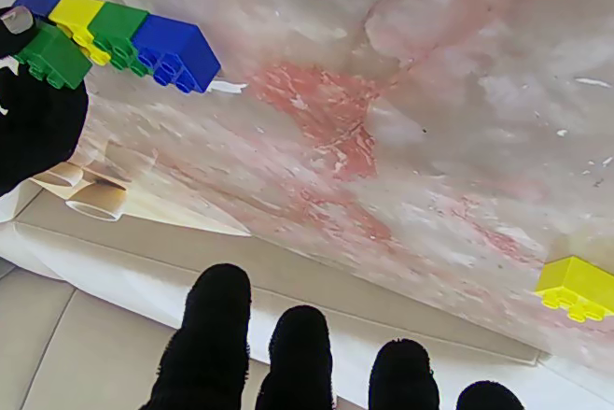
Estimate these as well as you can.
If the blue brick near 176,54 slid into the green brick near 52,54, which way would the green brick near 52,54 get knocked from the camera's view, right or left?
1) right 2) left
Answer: 2
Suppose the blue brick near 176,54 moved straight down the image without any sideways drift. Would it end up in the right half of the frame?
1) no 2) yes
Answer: 1
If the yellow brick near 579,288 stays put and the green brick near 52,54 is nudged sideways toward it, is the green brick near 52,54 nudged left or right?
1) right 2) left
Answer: 1
